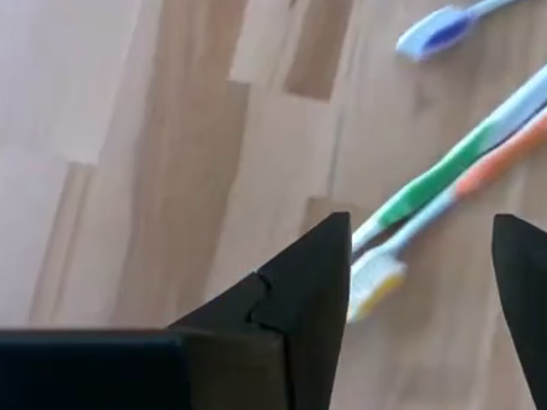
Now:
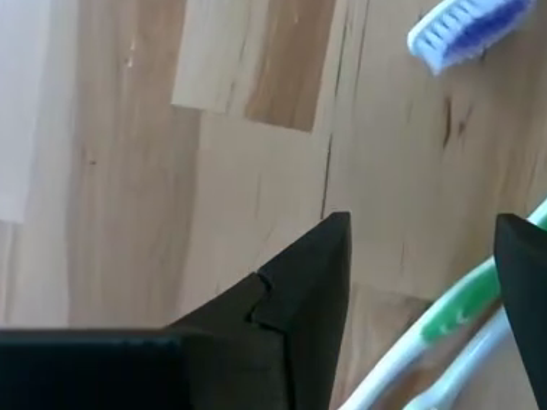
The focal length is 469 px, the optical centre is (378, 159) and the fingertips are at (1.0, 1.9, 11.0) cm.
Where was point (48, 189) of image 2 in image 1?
[121, 139]
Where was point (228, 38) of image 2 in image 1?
[274, 36]
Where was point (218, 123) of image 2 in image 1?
[262, 94]
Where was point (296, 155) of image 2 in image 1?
[318, 117]
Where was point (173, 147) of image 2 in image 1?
[227, 110]
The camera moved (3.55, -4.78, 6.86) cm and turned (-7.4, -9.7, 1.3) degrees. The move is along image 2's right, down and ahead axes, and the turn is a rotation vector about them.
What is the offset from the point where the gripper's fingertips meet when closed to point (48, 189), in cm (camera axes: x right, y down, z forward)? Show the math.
In image 1: (121, 139)
Lens distortion: small
With the camera's turn undone = (121, 139) rotated by (7.4, 9.7, -1.3) degrees = (213, 86)
Shift in x = 213 − 48 = 165 px
Pixels from centre = 213 − 378 = -165 px
Depth = (focal length × move right − pixels from centre × move ahead) ÷ shift = (469 × 3.55 − (-165) × 6.86) ÷ 165 = (1664.95 − (-1131.9)) ÷ 165 = 2796.85 ÷ 165 = 17.0 cm
Right of the camera = (x − centre x) × depth ÷ focal length = (48 − 378) × 17.0 ÷ 469 = -12.0 cm
Down from the camera = (y − centre y) × depth ÷ focal length = (189 − 159) × 17.0 ÷ 469 = 1.1 cm
From the fingertips = (right, down, depth) − fingertips = (-12.0, 1.1, 17.0) − (1.0, 1.9, 11.0) = (-13.0, -0.8, 6.0) cm
Is that point where the fingertips would close? no
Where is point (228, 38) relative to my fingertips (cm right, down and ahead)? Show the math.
In image 1: (274, 36)
Lens distortion: small
With the camera's turn undone = (274, 36) rotated by (7.4, 9.7, -1.3) degrees = (349, -26)
Shift in x = 349 − 228 = 121 px
Pixels from centre = 349 − 378 = -29 px
Depth = (focal length × move right − pixels from centre × move ahead) ÷ shift = (469 × 3.55 − (-29) × 6.86) ÷ 121 = (1664.95 − (-198.94)) ÷ 121 = 1863.89 ÷ 121 = 15.4 cm
Right of the camera = (x − centre x) × depth ÷ focal length = (228 − 378) × 15.4 ÷ 469 = -4.9 cm
Down from the camera = (y − centre y) × depth ÷ focal length = (38 − 159) × 15.4 ÷ 469 = -4.0 cm
From the fingertips = (right, down, depth) − fingertips = (-4.9, -4.0, 15.4) − (1.0, 1.9, 11.0) = (-5.9, -5.9, 4.4) cm
Is that point where the fingertips would close? no
